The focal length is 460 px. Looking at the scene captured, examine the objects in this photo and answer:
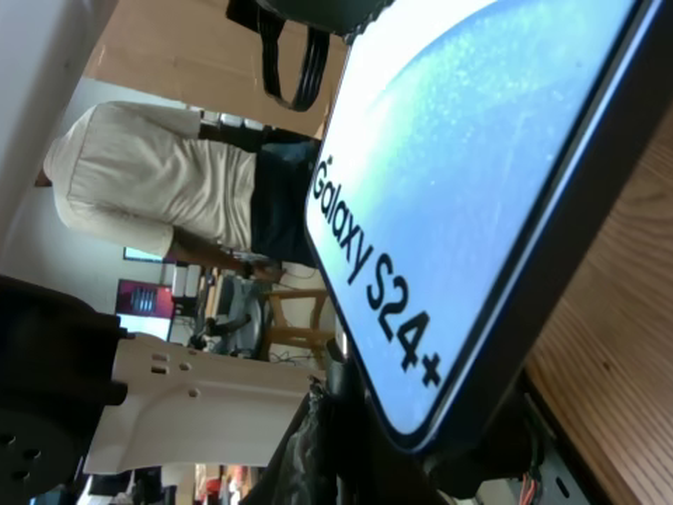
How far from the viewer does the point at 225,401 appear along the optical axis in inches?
10.39

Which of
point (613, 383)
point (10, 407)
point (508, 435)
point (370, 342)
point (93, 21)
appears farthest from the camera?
point (508, 435)

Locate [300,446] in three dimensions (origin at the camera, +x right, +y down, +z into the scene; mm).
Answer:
(-5, 29, 68)

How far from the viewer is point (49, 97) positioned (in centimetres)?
16.7

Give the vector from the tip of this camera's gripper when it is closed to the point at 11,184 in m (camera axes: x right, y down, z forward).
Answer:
(-0.126, -0.060, 0.081)

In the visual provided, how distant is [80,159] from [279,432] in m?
1.099

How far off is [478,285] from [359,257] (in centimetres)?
3.0

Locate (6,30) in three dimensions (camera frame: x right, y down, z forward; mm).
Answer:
(-106, -71, 150)

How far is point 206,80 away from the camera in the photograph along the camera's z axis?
734mm

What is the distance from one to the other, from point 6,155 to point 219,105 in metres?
0.623

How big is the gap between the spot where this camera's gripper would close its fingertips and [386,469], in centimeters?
3.3

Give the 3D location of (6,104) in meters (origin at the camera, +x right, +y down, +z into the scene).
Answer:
(-0.112, -0.050, 0.159)

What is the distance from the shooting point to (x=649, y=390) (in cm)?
31.8

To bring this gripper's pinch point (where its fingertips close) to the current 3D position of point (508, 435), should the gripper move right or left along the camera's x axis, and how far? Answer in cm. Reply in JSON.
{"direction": "right", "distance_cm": 13.8}

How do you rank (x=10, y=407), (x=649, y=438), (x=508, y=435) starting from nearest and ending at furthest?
(x=10, y=407) → (x=649, y=438) → (x=508, y=435)

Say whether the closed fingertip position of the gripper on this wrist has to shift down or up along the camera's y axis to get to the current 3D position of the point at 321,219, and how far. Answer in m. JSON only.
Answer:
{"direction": "up", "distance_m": 0.041}

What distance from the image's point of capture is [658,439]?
309 mm

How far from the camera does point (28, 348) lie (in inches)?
9.08

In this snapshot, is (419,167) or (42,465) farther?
(42,465)

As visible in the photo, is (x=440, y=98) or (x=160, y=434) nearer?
(x=440, y=98)

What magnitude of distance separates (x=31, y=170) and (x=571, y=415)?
41.1 centimetres

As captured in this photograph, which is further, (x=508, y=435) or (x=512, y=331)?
(x=508, y=435)

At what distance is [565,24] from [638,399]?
1.228 ft

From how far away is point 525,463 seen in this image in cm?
36.3

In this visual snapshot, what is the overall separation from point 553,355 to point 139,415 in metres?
0.341

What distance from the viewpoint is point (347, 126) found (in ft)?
0.292

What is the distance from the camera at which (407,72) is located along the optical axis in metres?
0.068
